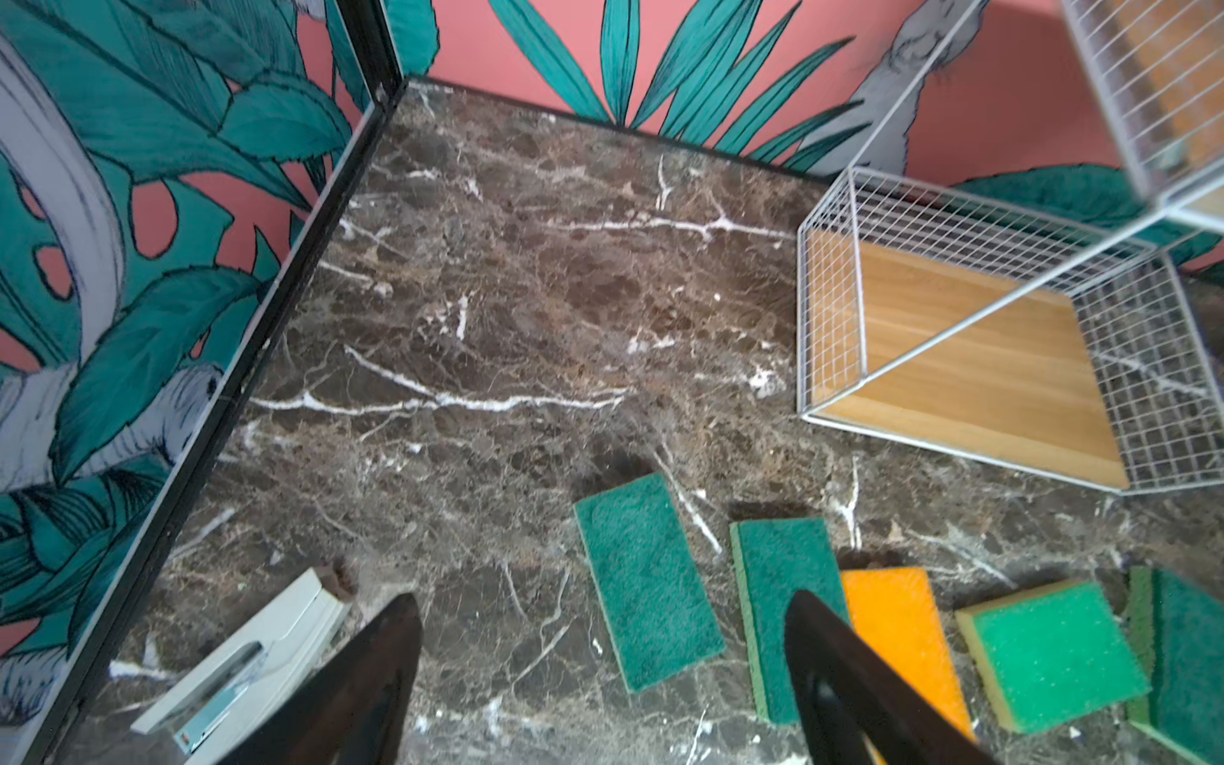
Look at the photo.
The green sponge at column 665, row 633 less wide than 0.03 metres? no
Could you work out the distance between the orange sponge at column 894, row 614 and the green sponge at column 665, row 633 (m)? 0.168 metres
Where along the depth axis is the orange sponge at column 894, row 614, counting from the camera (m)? 0.305 metres
